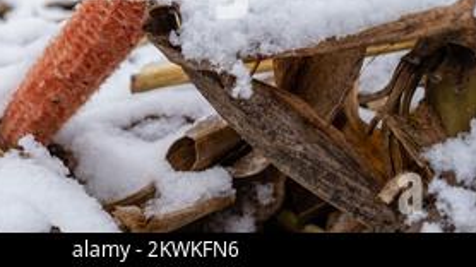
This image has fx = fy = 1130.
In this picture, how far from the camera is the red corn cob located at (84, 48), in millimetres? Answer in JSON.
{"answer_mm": 620}
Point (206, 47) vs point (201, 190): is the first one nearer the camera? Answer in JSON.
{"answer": true}
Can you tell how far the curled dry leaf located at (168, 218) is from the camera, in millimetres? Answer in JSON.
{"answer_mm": 615}
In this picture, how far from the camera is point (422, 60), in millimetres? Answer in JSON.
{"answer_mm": 547}
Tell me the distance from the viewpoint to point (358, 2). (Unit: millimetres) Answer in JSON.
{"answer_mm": 530}
